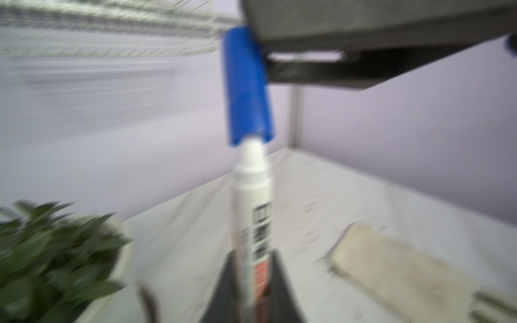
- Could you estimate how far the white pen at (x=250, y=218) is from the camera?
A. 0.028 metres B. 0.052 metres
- B. 0.052 metres
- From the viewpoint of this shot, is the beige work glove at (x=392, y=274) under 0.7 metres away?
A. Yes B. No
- A. Yes
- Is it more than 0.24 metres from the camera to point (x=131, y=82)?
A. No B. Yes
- B. Yes
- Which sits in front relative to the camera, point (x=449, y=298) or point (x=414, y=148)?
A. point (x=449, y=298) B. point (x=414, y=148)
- A. point (x=449, y=298)
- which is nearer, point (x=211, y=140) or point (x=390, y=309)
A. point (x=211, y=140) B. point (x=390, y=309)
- B. point (x=390, y=309)
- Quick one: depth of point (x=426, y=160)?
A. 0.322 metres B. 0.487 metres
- B. 0.487 metres
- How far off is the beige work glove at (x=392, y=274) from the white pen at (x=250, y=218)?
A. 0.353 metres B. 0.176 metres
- A. 0.353 metres
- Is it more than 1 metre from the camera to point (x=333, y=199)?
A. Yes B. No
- B. No
